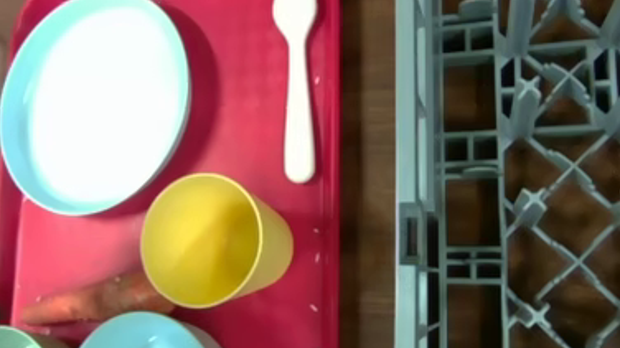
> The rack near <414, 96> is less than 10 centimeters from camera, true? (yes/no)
no
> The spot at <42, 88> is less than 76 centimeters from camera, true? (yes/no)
yes
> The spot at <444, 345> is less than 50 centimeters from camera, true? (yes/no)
yes
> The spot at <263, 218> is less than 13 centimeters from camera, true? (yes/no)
no
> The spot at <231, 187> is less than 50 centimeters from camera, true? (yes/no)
yes
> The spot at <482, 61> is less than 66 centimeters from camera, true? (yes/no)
yes
